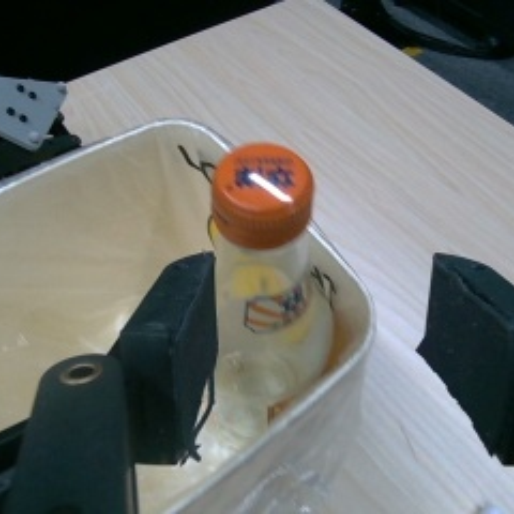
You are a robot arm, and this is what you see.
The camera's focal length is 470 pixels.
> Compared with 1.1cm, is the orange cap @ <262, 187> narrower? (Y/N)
N
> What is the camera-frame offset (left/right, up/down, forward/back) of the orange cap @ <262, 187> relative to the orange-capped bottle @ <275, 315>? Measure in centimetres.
0 to the left, 4 up and 2 back
